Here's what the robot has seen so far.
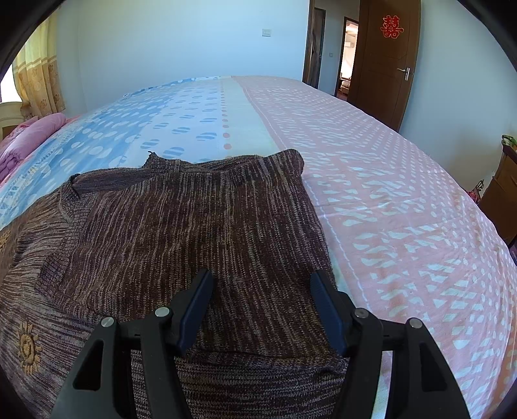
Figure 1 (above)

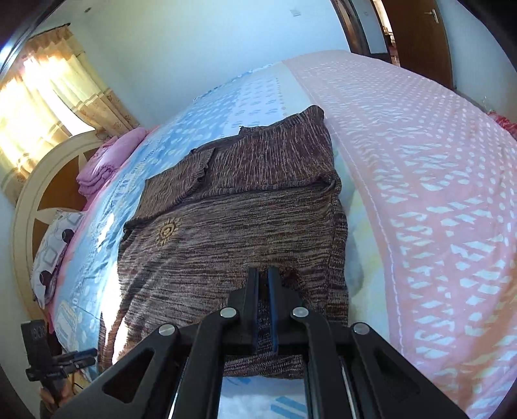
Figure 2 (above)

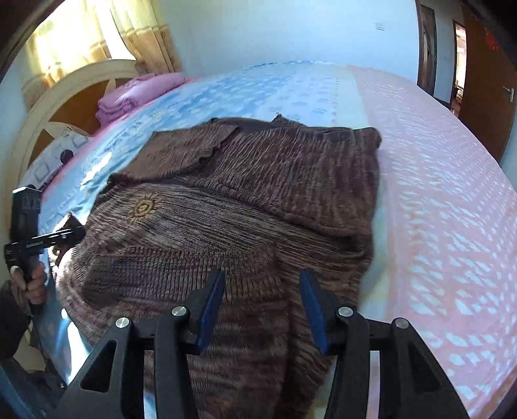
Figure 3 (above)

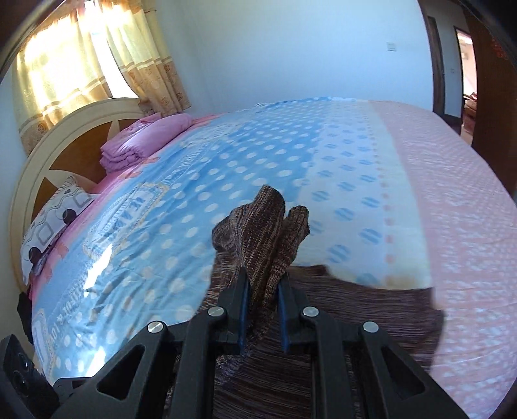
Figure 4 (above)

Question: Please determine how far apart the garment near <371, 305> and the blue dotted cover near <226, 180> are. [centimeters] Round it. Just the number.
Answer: 40

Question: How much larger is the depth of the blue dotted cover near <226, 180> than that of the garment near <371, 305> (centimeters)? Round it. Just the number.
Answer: 29

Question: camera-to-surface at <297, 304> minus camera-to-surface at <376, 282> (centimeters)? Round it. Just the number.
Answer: -12

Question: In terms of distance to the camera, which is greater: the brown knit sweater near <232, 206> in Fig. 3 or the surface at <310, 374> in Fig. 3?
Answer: brown knit sweater near <232, 206> in Fig. 3

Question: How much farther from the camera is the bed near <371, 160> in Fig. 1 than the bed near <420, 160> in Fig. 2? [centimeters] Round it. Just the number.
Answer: 8

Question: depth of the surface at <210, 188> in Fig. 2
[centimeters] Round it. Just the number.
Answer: 29

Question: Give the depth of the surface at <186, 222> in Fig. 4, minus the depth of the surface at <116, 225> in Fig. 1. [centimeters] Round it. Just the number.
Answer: 26

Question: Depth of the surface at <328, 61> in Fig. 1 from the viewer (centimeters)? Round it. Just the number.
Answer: 267

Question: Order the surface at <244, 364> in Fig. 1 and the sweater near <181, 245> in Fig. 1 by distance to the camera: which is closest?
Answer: surface at <244, 364> in Fig. 1

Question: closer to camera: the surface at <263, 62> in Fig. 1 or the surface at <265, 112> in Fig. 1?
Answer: surface at <265, 112> in Fig. 1

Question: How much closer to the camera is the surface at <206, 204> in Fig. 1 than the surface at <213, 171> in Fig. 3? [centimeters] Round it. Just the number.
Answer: 7

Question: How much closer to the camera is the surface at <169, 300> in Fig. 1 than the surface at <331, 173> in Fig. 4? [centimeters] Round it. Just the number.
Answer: 27

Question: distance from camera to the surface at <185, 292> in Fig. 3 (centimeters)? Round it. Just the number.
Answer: 14

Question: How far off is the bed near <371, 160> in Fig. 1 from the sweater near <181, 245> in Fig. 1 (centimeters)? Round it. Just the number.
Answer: 26

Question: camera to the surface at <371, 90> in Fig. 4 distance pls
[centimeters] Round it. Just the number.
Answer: 132

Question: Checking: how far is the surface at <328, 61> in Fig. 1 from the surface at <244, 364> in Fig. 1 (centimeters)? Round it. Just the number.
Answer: 423

